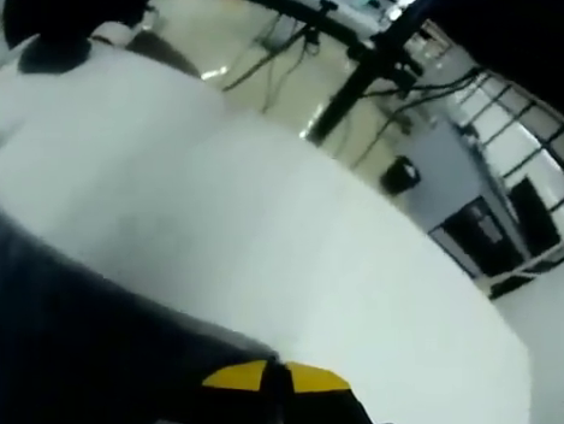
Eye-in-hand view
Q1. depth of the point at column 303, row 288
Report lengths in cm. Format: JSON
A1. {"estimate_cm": 15.1}

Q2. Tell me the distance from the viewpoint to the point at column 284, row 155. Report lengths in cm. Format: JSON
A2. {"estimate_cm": 21.9}

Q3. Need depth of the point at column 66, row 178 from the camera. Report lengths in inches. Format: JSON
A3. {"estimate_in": 4.4}

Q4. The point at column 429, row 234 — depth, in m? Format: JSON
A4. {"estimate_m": 1.668}

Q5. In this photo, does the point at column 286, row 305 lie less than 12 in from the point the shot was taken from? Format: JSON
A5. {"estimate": true}

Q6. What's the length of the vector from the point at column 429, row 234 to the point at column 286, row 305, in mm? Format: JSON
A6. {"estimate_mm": 1881}

